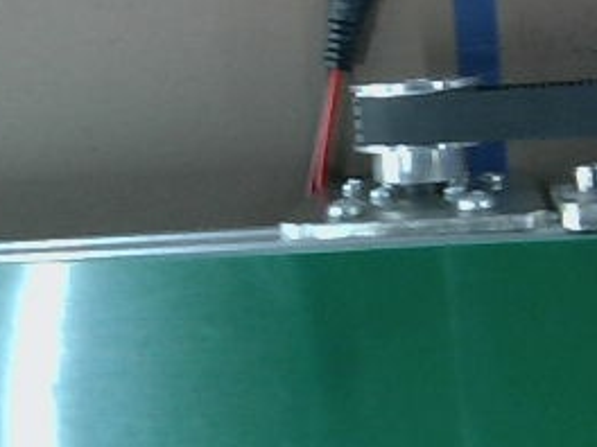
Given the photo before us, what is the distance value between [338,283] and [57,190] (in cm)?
10.6

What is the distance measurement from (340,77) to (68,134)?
7.3cm

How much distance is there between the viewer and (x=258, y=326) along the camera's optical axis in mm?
204

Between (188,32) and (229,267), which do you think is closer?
(229,267)

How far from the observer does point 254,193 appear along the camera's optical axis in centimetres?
26.8

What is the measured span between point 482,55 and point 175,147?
8.1 cm

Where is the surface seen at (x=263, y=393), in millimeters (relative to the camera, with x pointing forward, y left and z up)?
(206, 7, -34)

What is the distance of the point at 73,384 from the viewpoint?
8.37 inches

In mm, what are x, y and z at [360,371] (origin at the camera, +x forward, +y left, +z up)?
(202, -12, -29)

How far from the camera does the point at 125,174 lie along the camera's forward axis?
27.2 cm

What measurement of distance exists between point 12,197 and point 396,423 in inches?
5.11

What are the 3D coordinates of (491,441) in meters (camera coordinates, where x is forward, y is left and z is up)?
(0.201, -0.037, -0.041)

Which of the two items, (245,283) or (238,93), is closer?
(245,283)

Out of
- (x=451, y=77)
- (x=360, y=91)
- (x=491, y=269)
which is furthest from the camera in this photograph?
(x=451, y=77)

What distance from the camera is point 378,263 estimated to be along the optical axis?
19.7 centimetres

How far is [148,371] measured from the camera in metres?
0.209

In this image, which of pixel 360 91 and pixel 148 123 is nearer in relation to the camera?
pixel 360 91

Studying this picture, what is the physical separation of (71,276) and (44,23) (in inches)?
3.54

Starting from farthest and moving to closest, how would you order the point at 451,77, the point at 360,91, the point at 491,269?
the point at 451,77, the point at 360,91, the point at 491,269

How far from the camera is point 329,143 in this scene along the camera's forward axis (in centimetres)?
26.1

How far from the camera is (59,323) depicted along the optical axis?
0.211m

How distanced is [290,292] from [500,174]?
0.063 m

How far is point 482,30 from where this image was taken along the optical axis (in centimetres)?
25.3
